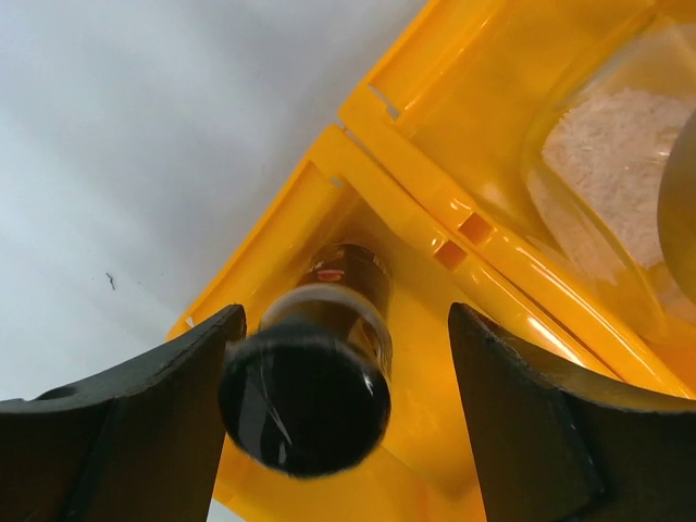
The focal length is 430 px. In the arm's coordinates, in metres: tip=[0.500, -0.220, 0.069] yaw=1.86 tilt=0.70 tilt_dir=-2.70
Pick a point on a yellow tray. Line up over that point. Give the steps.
Yellow tray: pixel (433, 200)
Where the gripper would land: (346, 314)
Error right in the image ≈ 0.027 m
Error up in the image ≈ 0.041 m
Image right, in the arm's axes = (cos(yaw), sin(yaw)) = (cos(1.86), sin(1.86)) = (-0.285, 0.958)
Image up, in the arm's axes = (-sin(yaw), cos(yaw)) = (-0.958, -0.285)
Move = error right × image right + error up × image up = 0.027 × (-0.285, 0.958) + 0.041 × (-0.958, -0.285) = (-0.047, 0.014) m
New position = tip + move = (0.500, -0.220) + (-0.047, 0.014) = (0.453, -0.206) m
Length of the move = √((-0.047)² + 0.014²) = 0.049 m
Lined up already (within 0.02 m)? 0.049 ≥ 0.02, so no
